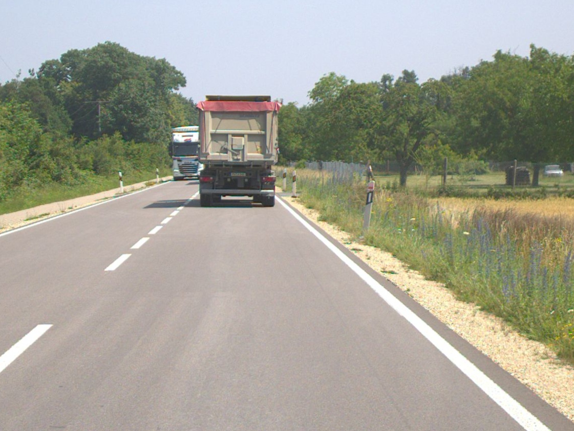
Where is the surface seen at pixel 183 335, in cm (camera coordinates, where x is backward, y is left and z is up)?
(-1519, 90, -103)

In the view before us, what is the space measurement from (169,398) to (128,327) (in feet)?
14.9

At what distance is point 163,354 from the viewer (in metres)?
13.8

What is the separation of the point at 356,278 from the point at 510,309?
459 centimetres

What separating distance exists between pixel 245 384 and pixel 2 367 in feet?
6.38

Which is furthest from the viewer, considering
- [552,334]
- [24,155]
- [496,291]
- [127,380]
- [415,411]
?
[24,155]

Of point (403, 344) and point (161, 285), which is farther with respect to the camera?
point (161, 285)

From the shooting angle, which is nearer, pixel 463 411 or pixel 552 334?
pixel 463 411

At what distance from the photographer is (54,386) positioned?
1183 cm

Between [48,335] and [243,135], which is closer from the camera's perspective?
[48,335]

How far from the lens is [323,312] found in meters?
17.5

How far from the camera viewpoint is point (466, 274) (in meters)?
22.1

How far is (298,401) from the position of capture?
36.7 feet

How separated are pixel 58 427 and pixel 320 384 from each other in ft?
7.86

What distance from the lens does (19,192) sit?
230 feet

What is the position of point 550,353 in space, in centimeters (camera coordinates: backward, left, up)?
(-1490, -222, -116)

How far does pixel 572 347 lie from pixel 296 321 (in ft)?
10.2

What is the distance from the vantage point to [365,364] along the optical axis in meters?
13.2

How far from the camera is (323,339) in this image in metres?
15.1

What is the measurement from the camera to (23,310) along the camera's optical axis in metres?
17.8

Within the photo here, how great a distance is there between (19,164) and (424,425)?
61542 mm

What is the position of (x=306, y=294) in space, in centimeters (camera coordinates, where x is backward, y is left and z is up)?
(-1993, -22, -89)

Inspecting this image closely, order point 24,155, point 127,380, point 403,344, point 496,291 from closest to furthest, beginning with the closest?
point 127,380 → point 403,344 → point 496,291 → point 24,155
